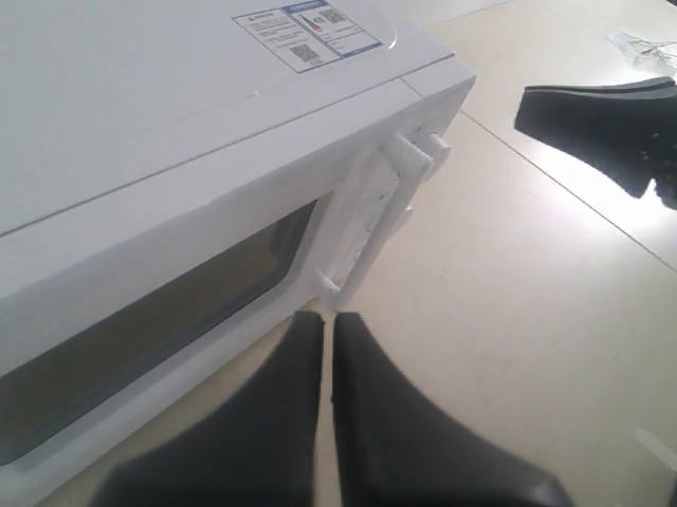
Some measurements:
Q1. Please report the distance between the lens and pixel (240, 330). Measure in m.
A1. 0.425 m

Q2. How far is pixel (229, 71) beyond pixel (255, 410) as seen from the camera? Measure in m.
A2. 0.227 m

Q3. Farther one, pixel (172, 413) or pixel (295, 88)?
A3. pixel (172, 413)

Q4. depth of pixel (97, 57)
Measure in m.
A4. 0.278 m

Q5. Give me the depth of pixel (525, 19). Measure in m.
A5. 1.189 m

